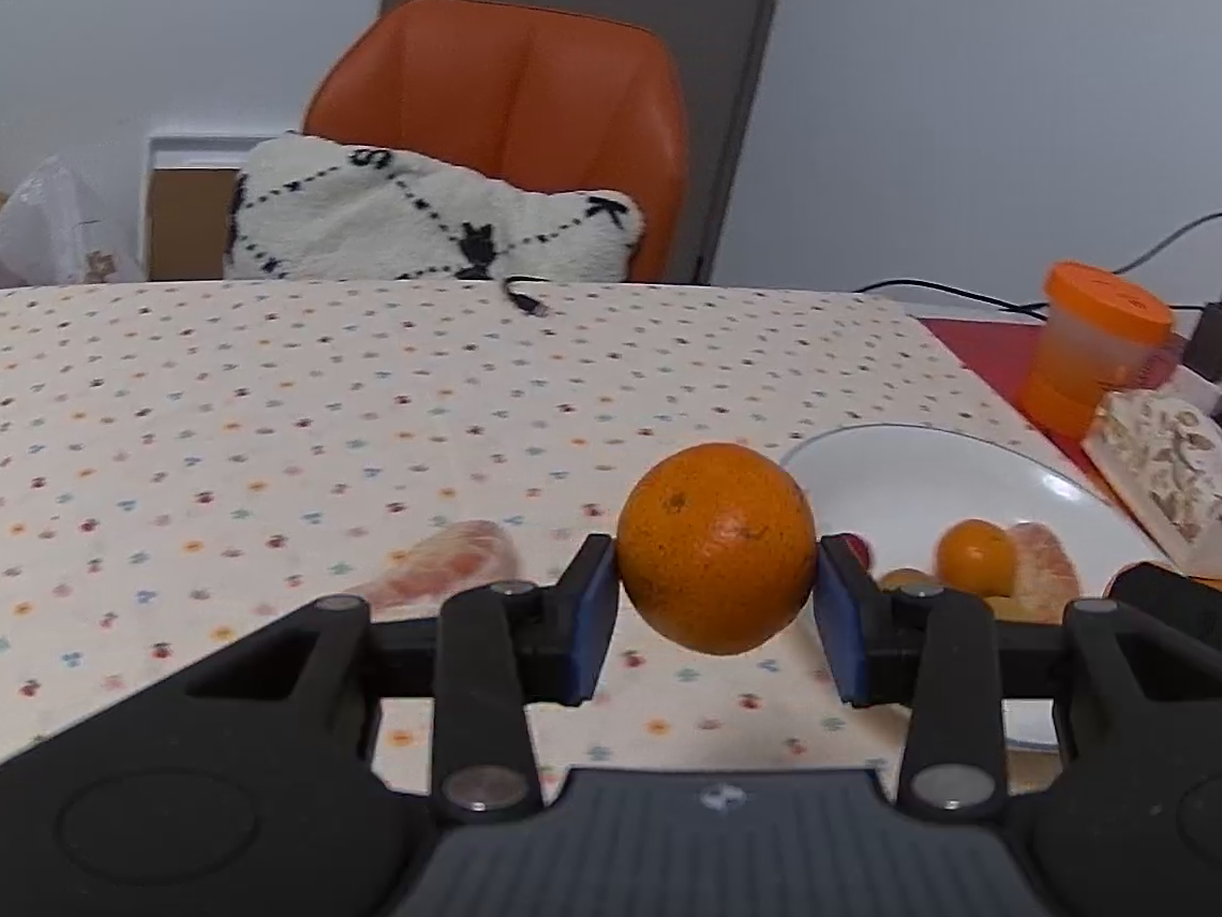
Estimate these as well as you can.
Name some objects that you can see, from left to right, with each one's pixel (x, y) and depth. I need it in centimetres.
- white patterned pillow: [303, 207], 75.3 cm
- white plate: [899, 488], 38.9 cm
- orange-lidded plastic container: [1101, 328], 49.4 cm

